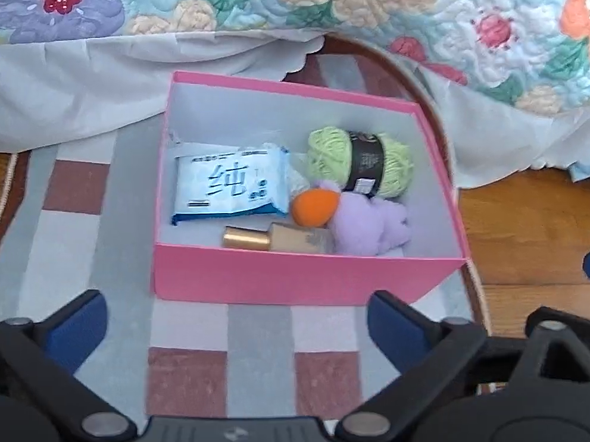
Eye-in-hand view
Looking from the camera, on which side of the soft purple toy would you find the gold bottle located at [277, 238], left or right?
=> left
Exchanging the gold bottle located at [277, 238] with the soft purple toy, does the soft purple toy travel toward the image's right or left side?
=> left
